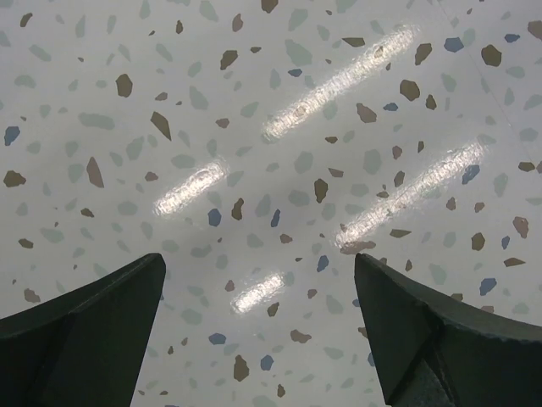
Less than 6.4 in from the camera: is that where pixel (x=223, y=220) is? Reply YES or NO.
NO
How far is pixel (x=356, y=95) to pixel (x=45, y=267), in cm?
approx. 31.7 cm
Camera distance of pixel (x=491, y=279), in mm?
approx. 293 mm
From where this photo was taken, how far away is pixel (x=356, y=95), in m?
approx. 0.275 m
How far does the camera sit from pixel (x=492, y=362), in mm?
approx. 56 mm
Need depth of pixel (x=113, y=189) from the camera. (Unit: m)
approx. 0.289 m
